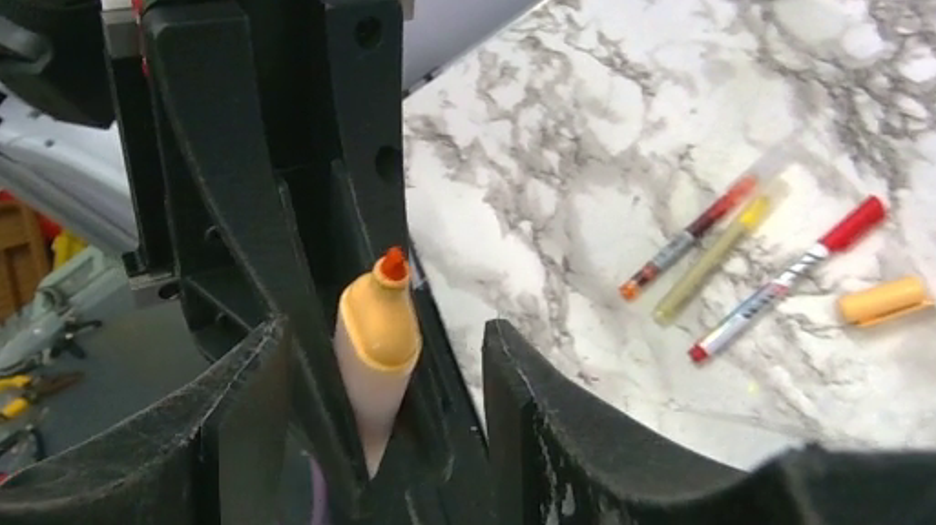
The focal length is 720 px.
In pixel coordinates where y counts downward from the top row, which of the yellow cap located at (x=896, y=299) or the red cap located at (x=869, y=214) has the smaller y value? The red cap.
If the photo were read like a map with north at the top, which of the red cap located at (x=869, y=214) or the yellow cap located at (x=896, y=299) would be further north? The red cap.
